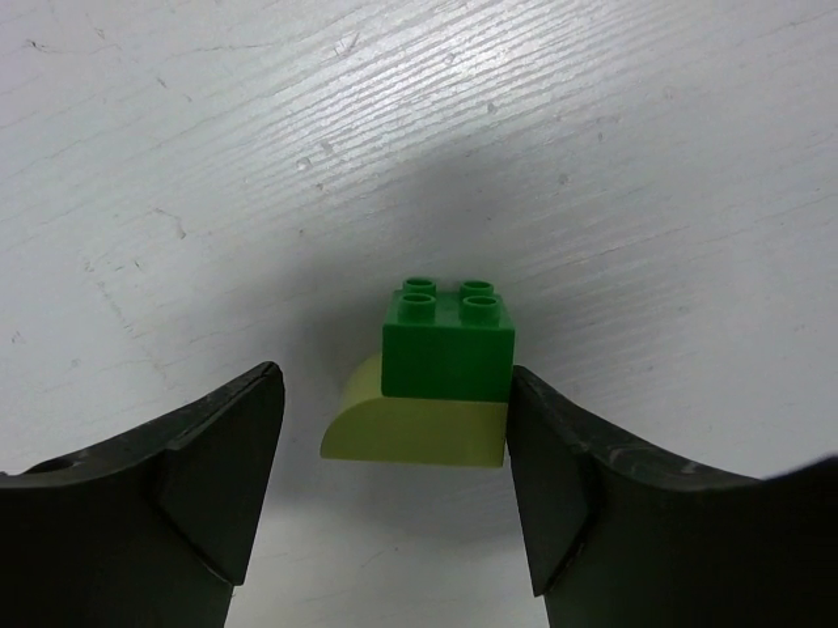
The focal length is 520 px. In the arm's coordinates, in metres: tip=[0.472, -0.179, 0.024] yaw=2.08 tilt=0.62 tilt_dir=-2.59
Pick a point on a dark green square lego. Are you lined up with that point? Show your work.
Dark green square lego: at (449, 340)
Going straight down, the gripper lands at: (390, 376)
Error right in the picture ≈ 0.016 m
Error up in the picture ≈ 0.019 m
Picture right, in the arm's axes = (cos(yaw), sin(yaw)) = (cos(2.08), sin(2.08)) = (-0.487, 0.873)
Picture up, in the arm's axes = (-sin(yaw), cos(yaw)) = (-0.873, -0.487)
Move = error right × picture right + error up × picture up = 0.016 × (-0.487, 0.873) + 0.019 × (-0.873, -0.487) = (-0.024, 0.005) m
Target = tip + move = (0.472, -0.179) + (-0.024, 0.005) = (0.448, -0.174) m
Length of the move = √((-0.024)² + 0.005²) = 0.025 m
Lined up (within 0.02 m)? 0.025 ≥ 0.02, so no
